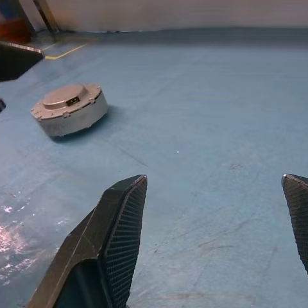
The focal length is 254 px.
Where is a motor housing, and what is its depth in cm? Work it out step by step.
Pixel: (69, 111)
Edges: (37, 122), (104, 96)
Span in the image = sqrt((104 - 37)**2 + (122 - 96)**2) = 72 px
Actual span ~ 9.2 cm
Distance from the camera = focal length * actual span / span in the image = 254 * 9.2 / 72 = 32.5 cm
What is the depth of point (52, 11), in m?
0.854
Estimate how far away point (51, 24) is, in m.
0.879
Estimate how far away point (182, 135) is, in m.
0.306
